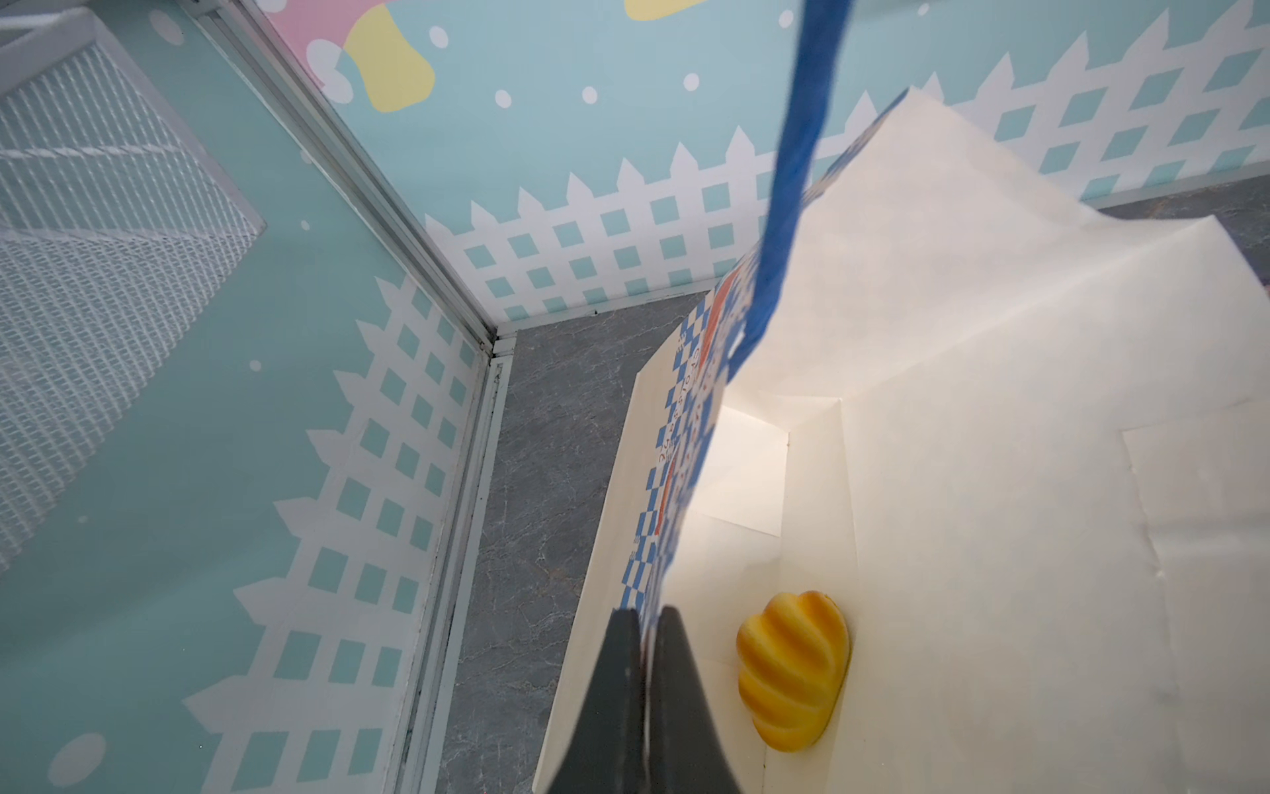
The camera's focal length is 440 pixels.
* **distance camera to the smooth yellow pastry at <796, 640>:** 10.2 inches.
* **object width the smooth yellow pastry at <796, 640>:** 2.4 inches.
